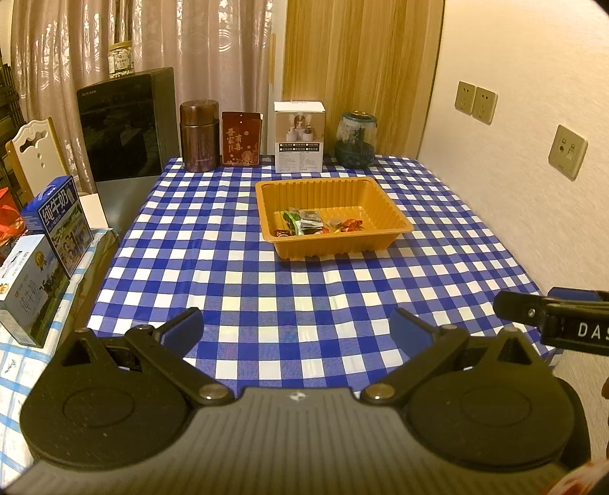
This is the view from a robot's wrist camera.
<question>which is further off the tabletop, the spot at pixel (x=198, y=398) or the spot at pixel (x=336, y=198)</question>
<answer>spot at pixel (x=198, y=398)</answer>
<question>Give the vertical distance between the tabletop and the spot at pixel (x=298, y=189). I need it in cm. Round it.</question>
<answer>4</answer>
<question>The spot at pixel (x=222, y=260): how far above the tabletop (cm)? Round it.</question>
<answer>0</answer>
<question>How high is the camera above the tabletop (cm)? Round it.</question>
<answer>34</answer>
